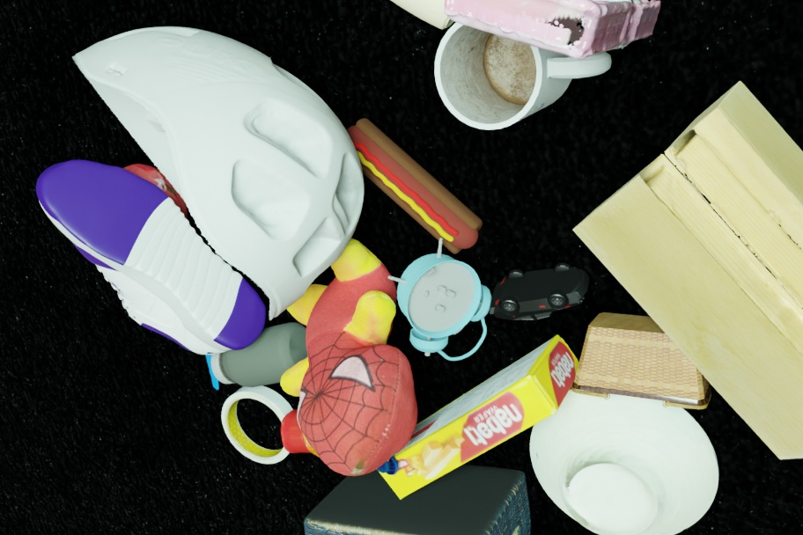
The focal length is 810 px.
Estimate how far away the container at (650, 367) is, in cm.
69.2
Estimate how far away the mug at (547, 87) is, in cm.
61.9
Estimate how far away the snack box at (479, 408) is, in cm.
75.9
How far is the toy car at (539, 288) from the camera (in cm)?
71.8
